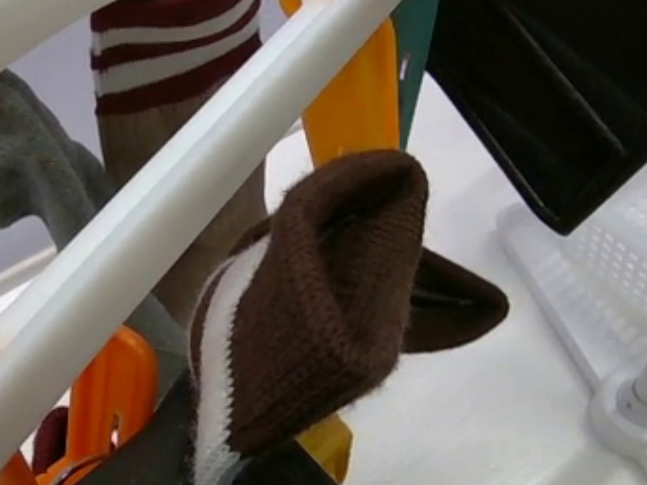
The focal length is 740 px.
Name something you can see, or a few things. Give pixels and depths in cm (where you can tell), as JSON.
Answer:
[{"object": "dark brown sock", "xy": [325, 299], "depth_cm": 7.8}, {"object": "orange clip", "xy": [353, 100]}]

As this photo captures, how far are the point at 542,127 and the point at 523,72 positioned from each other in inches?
0.51

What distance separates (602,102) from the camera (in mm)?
163

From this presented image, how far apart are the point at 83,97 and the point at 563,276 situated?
390 millimetres

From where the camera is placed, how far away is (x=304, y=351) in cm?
7.6

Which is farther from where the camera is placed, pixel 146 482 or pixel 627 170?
pixel 627 170

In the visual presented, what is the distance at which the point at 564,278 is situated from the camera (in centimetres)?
57.5

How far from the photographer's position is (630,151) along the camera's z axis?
164 millimetres

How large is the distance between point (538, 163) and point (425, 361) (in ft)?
1.28

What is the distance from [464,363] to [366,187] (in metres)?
0.47

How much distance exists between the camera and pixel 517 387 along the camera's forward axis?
1.758 ft

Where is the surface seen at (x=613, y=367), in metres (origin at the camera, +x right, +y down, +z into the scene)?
(0.201, 0.087, 0.527)

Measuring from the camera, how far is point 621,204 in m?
0.64

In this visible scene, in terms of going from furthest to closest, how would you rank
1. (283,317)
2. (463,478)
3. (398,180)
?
1. (463,478)
2. (398,180)
3. (283,317)

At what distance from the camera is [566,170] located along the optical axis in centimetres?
17.3

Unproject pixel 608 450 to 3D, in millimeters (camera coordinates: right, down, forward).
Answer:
(191, 140, 506)

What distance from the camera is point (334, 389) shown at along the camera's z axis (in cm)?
7.5

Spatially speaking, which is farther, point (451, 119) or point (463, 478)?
point (451, 119)
